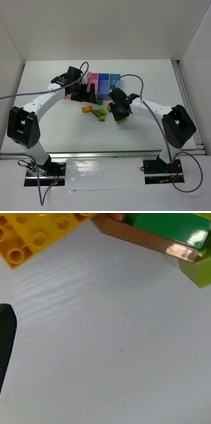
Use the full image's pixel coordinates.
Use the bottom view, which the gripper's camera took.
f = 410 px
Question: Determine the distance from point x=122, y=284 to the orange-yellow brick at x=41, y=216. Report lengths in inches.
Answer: 3.2 in

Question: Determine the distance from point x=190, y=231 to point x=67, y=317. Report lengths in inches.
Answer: 4.0 in

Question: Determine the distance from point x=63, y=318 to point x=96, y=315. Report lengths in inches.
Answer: 0.9 in

